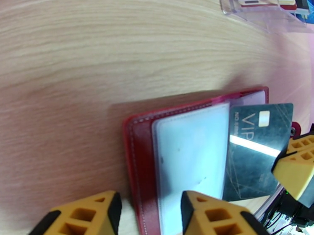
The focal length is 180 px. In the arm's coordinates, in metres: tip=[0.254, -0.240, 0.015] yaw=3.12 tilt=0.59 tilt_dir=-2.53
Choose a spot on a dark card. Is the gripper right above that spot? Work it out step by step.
Dark card: at (257, 148)
Spot straight below the gripper: (149, 195)
Gap right in the image ≈ 0.082 m
Gap up in the image ≈ 0.018 m
Image right, in the arm's axes = (cos(yaw), sin(yaw)) = (cos(3.12), sin(3.12)) = (-1.000, 0.022)
Image up, in the arm's axes = (-sin(yaw), cos(yaw)) = (-0.022, -1.000)
Move = gap right × image right + gap up × image up = 0.082 × (-1.000, 0.022) + 0.018 × (-0.022, -1.000) = (-0.082, -0.016) m
Target = tip + move = (0.254, -0.240) + (-0.082, -0.016) = (0.172, -0.256) m
Length of the move = √((-0.082)² + (-0.016)²) = 0.084 m
Lined up (within 0.02 m)? 0.084 ≥ 0.02, so no
